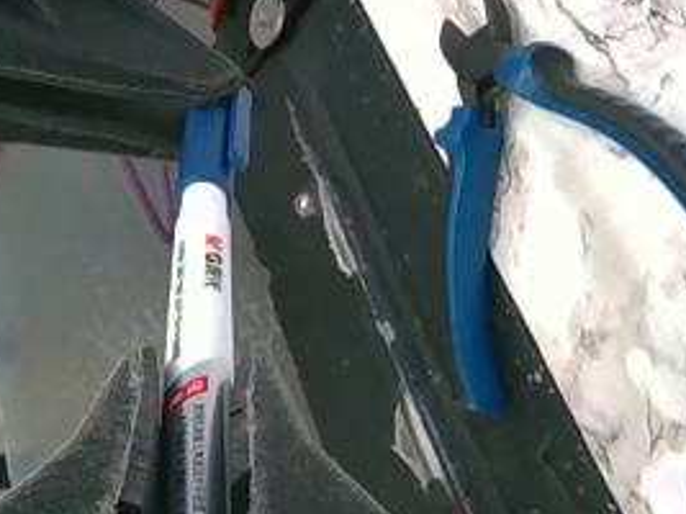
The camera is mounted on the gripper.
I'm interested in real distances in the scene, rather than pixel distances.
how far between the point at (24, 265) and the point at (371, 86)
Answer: 434 mm.
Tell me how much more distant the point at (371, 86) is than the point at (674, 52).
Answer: 122 mm.
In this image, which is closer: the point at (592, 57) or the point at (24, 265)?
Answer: The point at (592, 57).
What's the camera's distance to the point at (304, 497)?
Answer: 91 mm.
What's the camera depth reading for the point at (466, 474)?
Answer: 381 mm.
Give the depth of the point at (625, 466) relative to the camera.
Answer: 325 mm.
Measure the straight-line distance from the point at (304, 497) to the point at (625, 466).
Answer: 255 mm.
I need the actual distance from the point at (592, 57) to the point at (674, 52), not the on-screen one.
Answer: 32 mm.
